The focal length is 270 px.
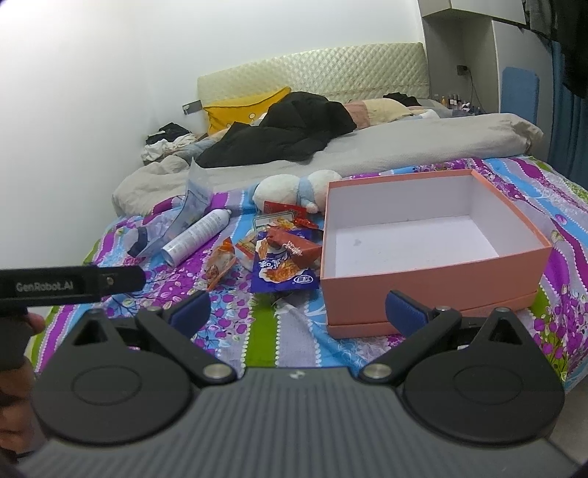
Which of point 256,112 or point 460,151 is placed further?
point 256,112

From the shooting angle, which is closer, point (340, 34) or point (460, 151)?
point (460, 151)

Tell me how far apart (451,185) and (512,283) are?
0.30 meters

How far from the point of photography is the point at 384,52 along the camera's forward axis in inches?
67.50

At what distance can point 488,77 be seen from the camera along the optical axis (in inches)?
57.95

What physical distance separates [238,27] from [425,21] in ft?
4.94

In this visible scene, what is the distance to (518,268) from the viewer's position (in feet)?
0.91

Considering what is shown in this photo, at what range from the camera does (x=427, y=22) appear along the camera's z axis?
60.91 inches

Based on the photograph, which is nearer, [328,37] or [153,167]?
[153,167]

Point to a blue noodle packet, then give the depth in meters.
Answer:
(283, 272), 0.477 meters

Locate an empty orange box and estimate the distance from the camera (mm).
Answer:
[430, 246], 505 mm

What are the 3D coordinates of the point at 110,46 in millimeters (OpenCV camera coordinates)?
(-1380, -1331, 1311)

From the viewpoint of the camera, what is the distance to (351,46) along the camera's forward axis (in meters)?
1.72

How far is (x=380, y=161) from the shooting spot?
78.6cm

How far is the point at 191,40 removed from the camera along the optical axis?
5.739 feet

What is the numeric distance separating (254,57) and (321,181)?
5.775 ft

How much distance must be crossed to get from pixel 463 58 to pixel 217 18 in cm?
206.3

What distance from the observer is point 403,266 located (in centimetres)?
47.8

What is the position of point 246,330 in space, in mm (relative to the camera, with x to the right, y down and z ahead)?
(-84, 167, 417)
